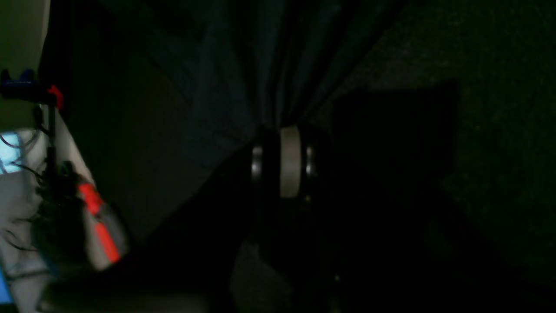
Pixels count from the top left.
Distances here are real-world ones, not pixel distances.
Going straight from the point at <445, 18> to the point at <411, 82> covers 2.7 cm.
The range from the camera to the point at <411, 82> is 10.9 cm.
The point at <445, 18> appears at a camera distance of 9.8 cm.
